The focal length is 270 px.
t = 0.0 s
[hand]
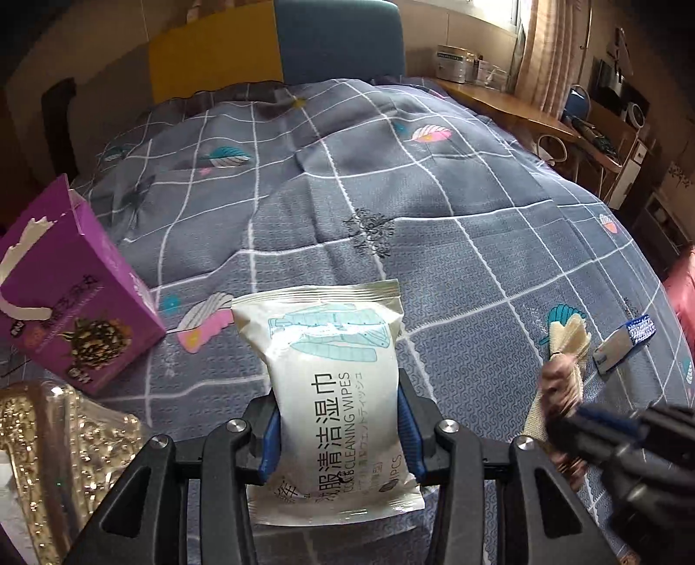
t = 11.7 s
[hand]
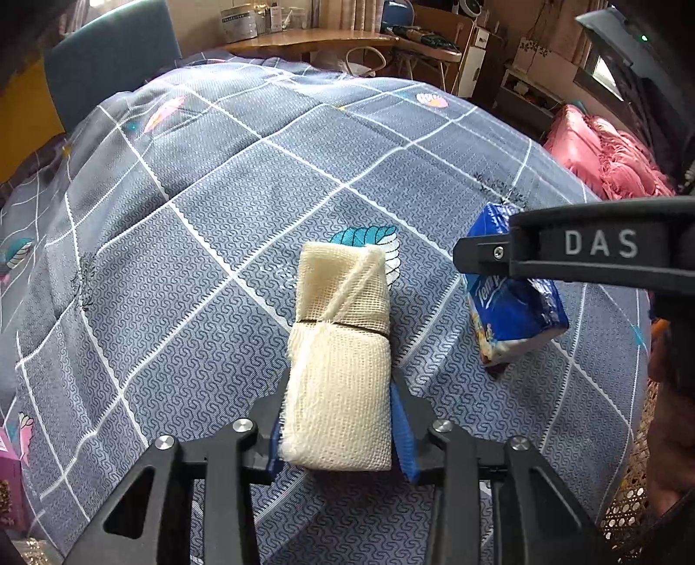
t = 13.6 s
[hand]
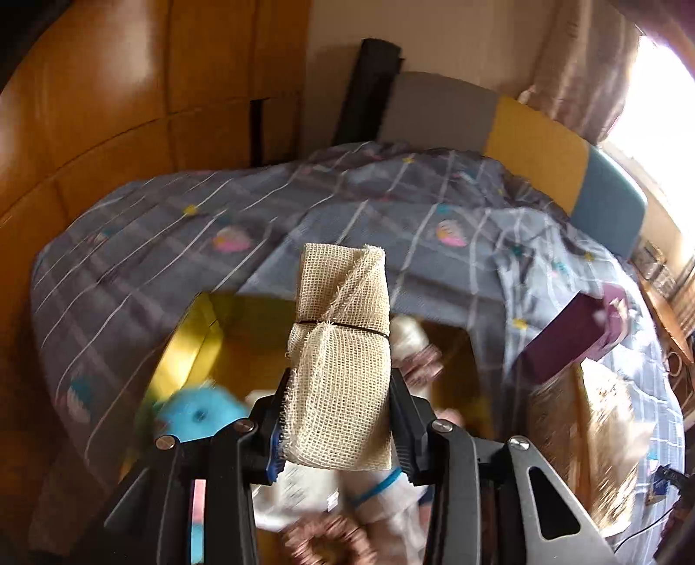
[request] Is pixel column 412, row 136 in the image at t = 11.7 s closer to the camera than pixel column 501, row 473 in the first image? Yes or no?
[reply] No
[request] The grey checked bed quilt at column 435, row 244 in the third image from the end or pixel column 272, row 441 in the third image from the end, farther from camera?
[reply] The grey checked bed quilt at column 435, row 244 in the third image from the end
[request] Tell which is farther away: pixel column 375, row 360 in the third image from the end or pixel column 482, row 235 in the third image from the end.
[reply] Pixel column 482, row 235 in the third image from the end
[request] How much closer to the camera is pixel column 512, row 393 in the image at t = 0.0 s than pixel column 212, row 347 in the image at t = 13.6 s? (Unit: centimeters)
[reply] 9.7 cm
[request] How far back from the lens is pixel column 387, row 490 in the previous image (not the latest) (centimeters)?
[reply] 10.1 cm
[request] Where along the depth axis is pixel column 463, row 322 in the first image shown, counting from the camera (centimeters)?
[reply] 19.2 cm
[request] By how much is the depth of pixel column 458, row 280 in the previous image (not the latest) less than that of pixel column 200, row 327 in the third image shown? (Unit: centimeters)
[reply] 9.1 cm
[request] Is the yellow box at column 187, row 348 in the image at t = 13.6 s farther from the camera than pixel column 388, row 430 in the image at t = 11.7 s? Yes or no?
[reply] Yes
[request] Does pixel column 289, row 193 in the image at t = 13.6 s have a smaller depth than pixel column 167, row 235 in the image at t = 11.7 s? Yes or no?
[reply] No
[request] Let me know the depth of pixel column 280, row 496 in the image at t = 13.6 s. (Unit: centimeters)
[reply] 13.7 cm
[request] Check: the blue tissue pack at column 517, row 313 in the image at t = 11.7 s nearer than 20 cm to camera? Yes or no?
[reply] Yes
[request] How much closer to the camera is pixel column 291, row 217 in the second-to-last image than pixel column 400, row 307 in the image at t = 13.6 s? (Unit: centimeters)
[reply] 14.4 cm
